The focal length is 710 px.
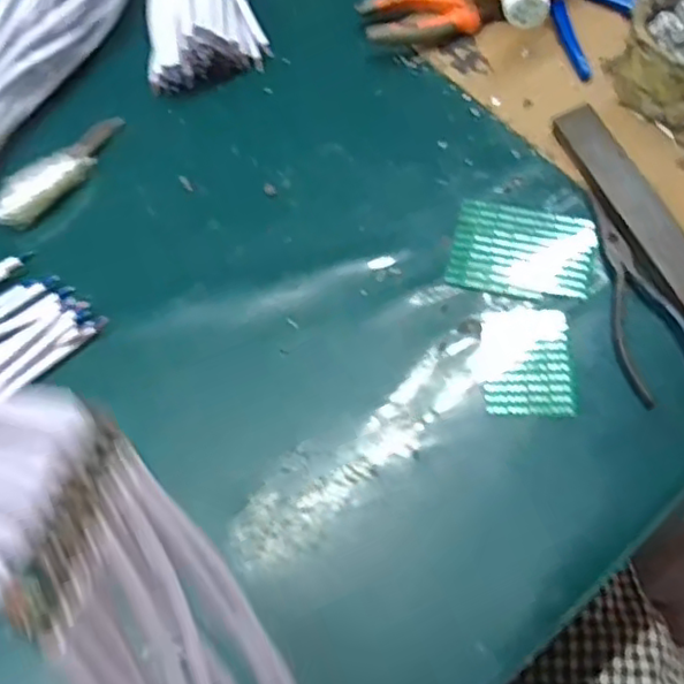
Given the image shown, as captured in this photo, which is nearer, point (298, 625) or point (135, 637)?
point (135, 637)

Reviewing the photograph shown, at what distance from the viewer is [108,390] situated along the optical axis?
454 mm

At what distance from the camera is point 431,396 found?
44.3cm

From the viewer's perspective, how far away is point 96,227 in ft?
1.72

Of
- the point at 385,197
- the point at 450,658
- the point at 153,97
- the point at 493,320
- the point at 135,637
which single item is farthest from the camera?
the point at 153,97

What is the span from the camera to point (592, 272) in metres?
0.46

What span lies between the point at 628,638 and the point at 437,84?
1.418 ft

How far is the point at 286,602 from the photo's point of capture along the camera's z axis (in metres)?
0.40

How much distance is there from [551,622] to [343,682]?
0.376 feet

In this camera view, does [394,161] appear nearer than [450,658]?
No

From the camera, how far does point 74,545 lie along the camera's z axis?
0.665 feet

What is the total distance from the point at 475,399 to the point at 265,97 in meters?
0.30

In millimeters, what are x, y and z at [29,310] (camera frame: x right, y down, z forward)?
(-207, -22, 487)

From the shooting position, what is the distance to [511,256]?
1.564ft

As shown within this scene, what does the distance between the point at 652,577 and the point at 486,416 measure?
48.8cm

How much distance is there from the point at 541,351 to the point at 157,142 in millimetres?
331

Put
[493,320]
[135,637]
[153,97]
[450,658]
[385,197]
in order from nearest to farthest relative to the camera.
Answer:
[135,637], [450,658], [493,320], [385,197], [153,97]

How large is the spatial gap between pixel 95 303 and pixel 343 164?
0.20 m

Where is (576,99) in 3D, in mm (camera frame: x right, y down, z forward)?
(174, -180, 512)

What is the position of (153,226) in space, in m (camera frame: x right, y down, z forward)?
(-0.136, -0.084, 0.521)

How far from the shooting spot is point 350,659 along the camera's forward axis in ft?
1.27

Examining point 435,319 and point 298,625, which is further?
point 435,319

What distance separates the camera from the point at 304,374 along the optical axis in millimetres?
459
